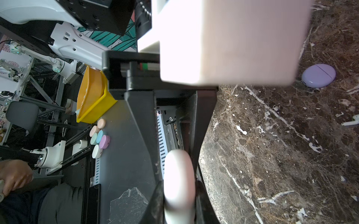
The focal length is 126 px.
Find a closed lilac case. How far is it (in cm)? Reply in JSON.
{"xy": [318, 76], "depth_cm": 26.6}
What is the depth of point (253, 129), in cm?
31.7
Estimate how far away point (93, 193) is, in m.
0.540
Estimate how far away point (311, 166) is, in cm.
25.0
